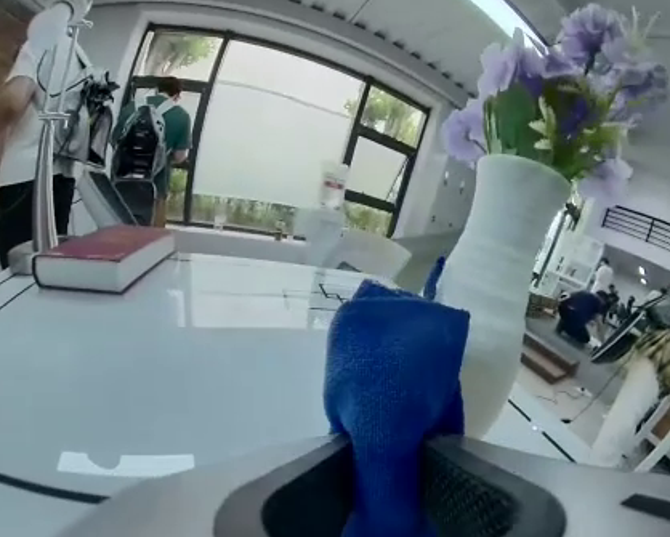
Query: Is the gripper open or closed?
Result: The gripper looks closed on the blue cloth.
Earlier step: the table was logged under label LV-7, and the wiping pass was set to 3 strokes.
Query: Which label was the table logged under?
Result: LV-7
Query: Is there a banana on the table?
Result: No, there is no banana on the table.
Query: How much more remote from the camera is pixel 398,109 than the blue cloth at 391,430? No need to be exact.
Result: 291 cm
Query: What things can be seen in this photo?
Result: A blue cloth, a white vase with purple flowers, a red-covered book, a white table, windows and several people are in view.
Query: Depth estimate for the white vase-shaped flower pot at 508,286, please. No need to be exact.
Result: 11 cm
